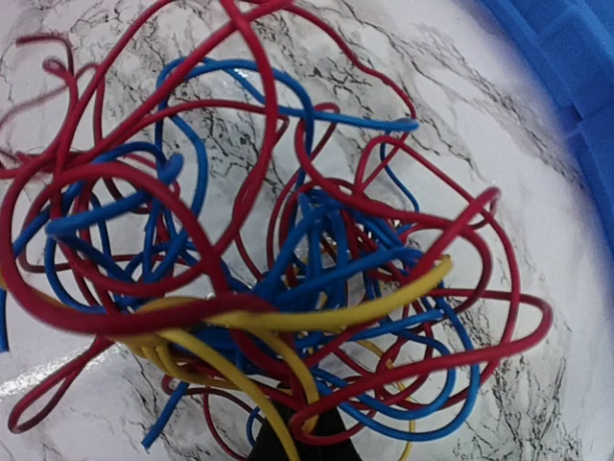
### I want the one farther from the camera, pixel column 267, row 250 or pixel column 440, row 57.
Pixel column 440, row 57.

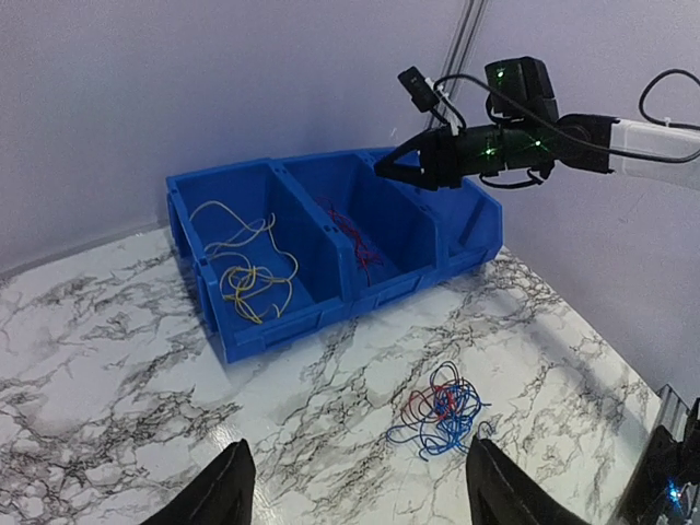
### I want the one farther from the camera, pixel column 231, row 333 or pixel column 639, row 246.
Pixel column 639, row 246.

